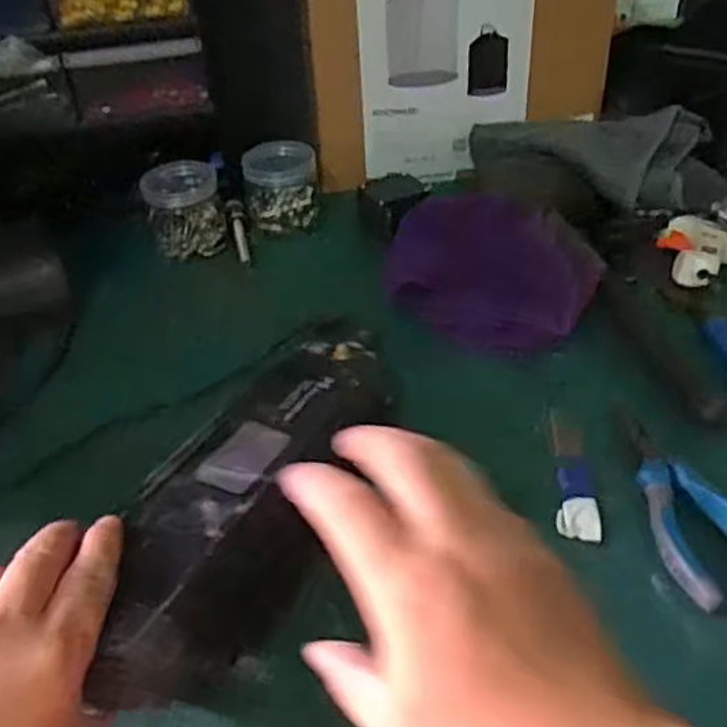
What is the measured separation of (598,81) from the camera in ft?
2.316

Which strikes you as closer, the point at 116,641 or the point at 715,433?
the point at 116,641

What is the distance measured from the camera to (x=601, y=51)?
0.690 meters

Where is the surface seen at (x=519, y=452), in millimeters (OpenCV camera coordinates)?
(95, 54, 470)

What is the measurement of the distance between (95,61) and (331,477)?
52.7 centimetres

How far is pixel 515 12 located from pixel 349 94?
157 millimetres

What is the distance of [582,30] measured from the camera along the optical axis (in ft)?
2.203

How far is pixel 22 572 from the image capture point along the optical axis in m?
0.292

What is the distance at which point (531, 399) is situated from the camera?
0.497 meters

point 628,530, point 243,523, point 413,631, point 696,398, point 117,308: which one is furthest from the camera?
point 117,308

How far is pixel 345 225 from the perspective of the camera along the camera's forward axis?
689 mm

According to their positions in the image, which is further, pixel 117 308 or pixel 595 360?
pixel 117 308

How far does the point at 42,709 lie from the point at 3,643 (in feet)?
0.086

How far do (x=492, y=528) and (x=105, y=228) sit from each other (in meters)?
0.500

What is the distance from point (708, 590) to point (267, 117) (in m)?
0.595

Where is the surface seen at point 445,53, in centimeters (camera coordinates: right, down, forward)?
(7.1, -26.6, 65.8)

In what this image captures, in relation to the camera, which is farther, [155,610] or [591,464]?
[591,464]

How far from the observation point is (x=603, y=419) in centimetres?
48.3

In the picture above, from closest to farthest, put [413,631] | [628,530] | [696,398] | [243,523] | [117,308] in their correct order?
[413,631], [243,523], [628,530], [696,398], [117,308]

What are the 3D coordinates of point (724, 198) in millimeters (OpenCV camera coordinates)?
(306, -140, 648)

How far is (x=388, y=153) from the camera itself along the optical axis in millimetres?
719

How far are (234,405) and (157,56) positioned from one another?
0.384 meters

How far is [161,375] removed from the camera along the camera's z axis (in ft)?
1.907
